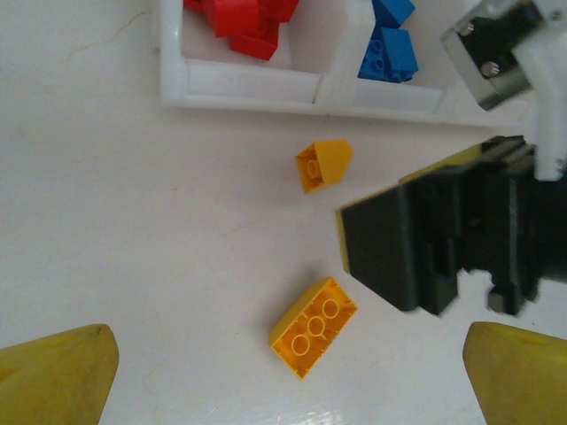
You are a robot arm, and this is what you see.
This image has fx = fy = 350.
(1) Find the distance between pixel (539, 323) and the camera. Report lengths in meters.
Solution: 0.357 m
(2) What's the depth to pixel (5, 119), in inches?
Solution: 7.8 in
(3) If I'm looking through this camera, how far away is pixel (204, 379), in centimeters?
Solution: 21.7 cm
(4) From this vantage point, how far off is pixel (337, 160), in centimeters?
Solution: 25.1 cm
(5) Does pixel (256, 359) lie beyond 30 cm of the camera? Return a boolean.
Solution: False
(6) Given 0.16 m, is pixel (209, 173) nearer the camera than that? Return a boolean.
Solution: False
